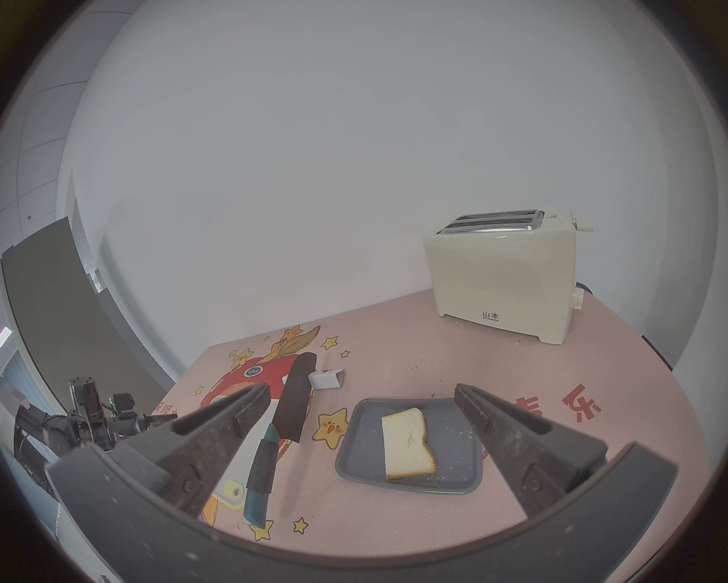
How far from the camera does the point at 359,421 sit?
0.23 meters

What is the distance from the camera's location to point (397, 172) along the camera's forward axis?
357 mm

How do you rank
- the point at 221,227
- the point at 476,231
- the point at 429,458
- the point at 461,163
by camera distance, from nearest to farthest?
the point at 429,458
the point at 476,231
the point at 461,163
the point at 221,227

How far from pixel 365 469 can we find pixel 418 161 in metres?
0.50

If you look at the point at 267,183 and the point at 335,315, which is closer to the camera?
the point at 267,183

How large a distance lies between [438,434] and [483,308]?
0.624 feet

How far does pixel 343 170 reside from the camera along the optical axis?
1.201 ft

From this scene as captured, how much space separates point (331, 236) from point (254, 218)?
0.668ft

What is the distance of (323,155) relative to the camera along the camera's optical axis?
35.5 cm

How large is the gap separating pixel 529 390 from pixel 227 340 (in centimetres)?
85.7

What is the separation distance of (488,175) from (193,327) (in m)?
1.08

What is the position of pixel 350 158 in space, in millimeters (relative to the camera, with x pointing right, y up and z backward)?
(-28, 272, -354)

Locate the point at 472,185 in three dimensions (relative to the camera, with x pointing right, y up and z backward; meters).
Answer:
(0.223, 0.220, -0.347)

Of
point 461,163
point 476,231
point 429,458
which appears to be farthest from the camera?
point 461,163

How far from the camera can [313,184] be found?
1.263ft

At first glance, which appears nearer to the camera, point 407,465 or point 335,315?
point 407,465

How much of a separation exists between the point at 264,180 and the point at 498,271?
1.618ft

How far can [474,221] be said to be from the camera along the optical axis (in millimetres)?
273

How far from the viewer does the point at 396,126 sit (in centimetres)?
31.5

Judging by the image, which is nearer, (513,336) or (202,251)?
(513,336)

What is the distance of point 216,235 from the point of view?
0.46 metres

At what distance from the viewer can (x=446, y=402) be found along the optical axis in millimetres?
208

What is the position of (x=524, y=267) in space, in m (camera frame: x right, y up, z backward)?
(0.192, 0.030, -0.196)
